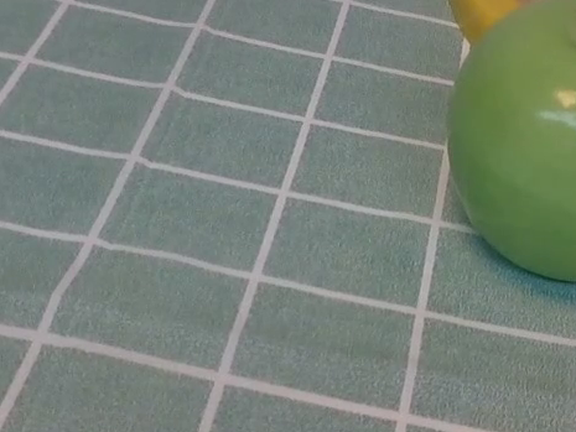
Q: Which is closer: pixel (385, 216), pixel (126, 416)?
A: pixel (126, 416)
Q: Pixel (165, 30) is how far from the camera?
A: roughly 404 mm
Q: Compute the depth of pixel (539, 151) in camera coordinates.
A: roughly 293 mm
